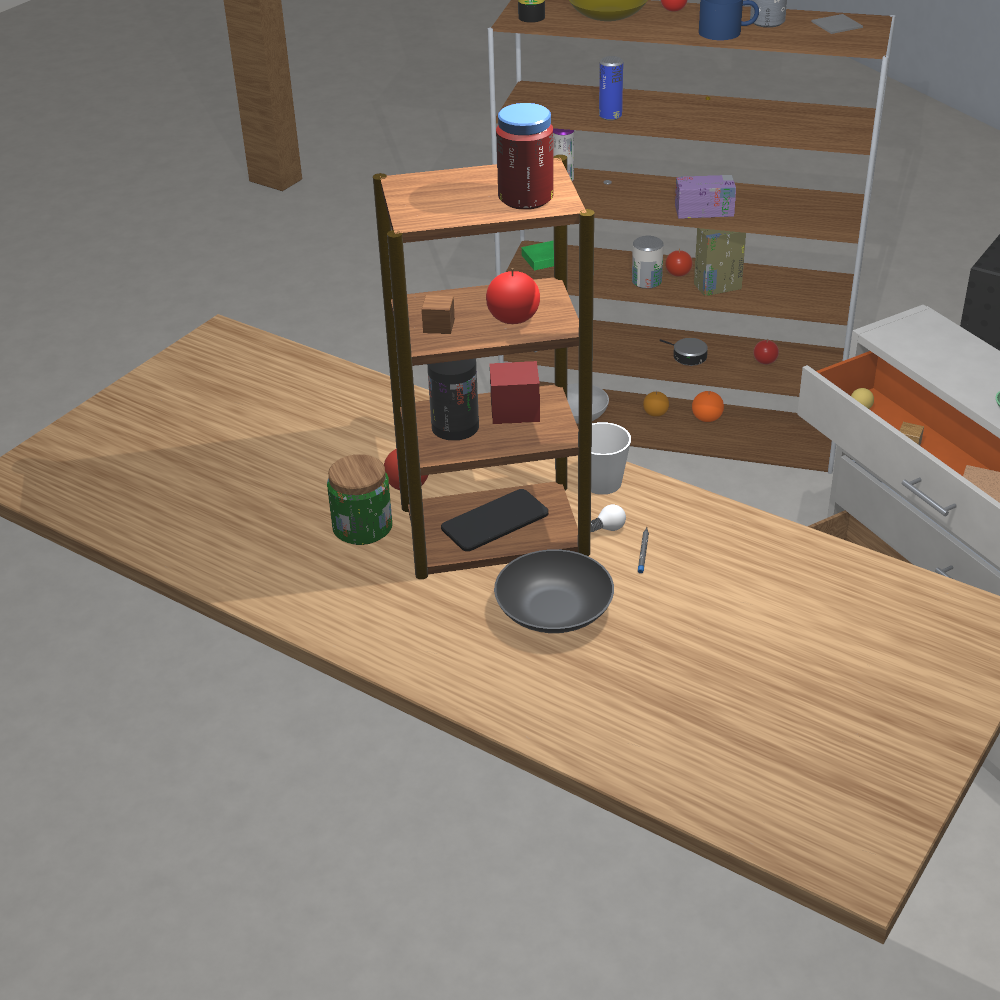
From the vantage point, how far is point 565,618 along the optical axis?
2036mm

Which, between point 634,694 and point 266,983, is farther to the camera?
point 266,983

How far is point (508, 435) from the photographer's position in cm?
205.8

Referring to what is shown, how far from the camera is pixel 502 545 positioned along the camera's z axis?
2.147 meters

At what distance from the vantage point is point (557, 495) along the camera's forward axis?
2.234 m

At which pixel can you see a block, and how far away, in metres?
[515, 392], 2.050 metres

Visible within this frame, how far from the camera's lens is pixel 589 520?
2.105m

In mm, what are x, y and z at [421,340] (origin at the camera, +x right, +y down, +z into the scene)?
(-101, -204, 1929)

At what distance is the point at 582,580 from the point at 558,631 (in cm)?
12.8

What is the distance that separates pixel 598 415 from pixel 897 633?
6.599ft

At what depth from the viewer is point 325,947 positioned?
8.958 ft

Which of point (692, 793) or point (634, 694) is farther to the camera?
point (634, 694)

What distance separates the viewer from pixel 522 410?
206.9 cm

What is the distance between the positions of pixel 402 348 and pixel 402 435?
289 mm

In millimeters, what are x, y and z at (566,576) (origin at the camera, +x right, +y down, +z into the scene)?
(92, 106, 2094)

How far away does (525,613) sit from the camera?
2046 millimetres

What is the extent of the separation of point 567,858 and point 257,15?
3.040 meters

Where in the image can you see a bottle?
[453, 399]

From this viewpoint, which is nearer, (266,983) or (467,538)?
(467,538)
